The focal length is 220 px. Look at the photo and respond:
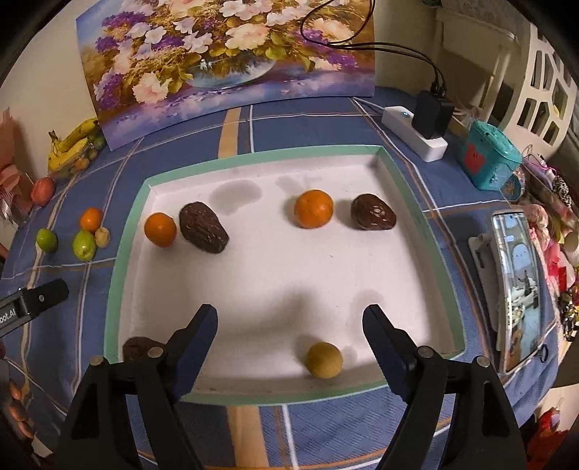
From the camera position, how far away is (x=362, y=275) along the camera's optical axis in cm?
18.1

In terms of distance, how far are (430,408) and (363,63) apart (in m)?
0.490

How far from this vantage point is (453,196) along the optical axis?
8.64 inches

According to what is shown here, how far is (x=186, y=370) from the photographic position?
69 millimetres

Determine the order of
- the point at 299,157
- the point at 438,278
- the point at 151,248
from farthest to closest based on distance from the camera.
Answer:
the point at 299,157 → the point at 151,248 → the point at 438,278

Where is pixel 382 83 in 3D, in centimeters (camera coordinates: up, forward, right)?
(40.9, 40.1, 23.4)

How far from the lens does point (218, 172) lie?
0.777 ft

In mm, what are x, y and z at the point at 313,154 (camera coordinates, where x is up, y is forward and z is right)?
(105, 231, 28)

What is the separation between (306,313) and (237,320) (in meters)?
0.055

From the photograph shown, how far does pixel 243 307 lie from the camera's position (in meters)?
0.174

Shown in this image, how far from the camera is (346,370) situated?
5.69 inches

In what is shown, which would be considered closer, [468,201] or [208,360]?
[208,360]

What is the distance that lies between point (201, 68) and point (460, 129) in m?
0.531

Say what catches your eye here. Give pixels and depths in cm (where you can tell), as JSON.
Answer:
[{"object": "power strip", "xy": [414, 133], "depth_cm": 25.1}, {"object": "tray", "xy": [127, 231], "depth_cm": 19.0}, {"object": "teal box", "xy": [489, 158]}, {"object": "stand", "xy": [486, 265]}, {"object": "yellowish fruit", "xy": [324, 360], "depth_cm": 13.3}]

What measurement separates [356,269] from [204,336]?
13.7 centimetres

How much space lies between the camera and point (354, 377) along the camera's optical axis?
14.1 cm

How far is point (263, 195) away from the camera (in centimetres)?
23.1

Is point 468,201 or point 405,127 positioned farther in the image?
point 405,127
